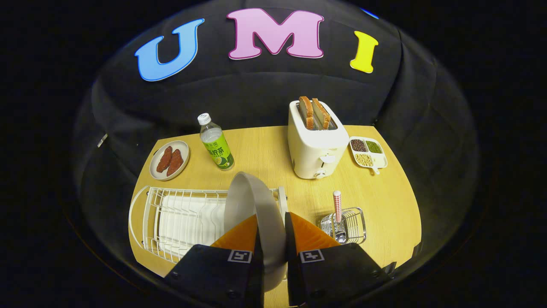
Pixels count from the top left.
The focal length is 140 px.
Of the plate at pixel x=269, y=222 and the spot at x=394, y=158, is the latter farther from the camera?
yes
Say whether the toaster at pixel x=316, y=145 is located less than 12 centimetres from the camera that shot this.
no
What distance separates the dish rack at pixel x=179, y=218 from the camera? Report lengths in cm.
29.5 centimetres
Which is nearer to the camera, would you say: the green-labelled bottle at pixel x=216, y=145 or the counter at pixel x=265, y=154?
the green-labelled bottle
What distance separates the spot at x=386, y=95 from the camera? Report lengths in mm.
542 millimetres
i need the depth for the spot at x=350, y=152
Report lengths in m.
0.461 metres
